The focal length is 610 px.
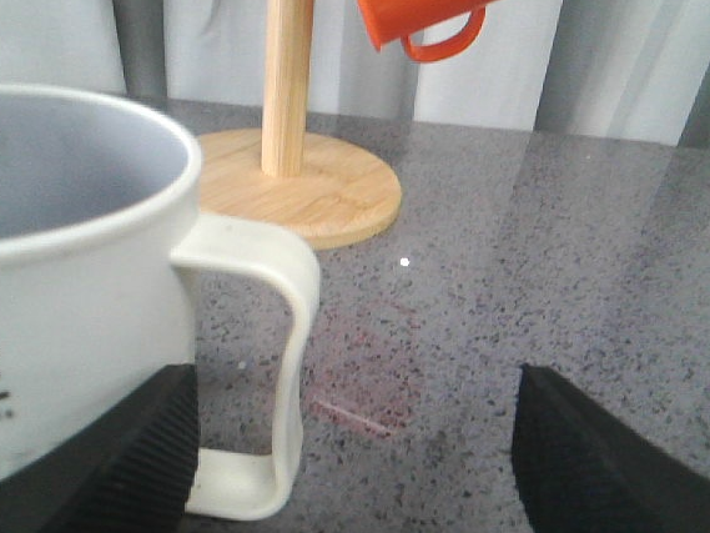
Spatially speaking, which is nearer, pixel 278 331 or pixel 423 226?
pixel 278 331

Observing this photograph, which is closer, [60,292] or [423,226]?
[60,292]

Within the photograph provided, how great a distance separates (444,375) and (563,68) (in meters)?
0.33

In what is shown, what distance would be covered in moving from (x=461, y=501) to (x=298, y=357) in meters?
0.08

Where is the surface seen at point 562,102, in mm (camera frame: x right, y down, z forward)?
(162, -128, 483)

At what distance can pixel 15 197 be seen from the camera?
15.7 centimetres

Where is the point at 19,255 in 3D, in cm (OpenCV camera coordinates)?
(-4.8, -0.2, 8.8)

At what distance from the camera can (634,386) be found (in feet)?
0.76

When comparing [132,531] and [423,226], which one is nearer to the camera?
[132,531]

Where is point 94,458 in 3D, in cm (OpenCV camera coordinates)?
(-3.5, 2.6, 8.4)

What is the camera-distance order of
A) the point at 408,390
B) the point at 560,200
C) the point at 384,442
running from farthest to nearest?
the point at 560,200 > the point at 408,390 > the point at 384,442

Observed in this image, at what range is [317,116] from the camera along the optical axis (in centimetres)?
45.3

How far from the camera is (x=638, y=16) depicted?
43.8cm

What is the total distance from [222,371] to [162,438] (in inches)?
4.31

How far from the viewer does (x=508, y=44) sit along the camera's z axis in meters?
0.44

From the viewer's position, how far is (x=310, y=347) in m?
0.23

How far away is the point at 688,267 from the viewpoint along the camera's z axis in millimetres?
316

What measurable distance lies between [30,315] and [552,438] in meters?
0.09

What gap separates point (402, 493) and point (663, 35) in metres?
0.41

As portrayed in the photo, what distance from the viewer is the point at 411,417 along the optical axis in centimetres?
20.4

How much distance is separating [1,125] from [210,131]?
0.26m

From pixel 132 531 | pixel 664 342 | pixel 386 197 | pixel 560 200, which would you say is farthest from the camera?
pixel 560 200

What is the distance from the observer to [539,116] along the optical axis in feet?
1.60
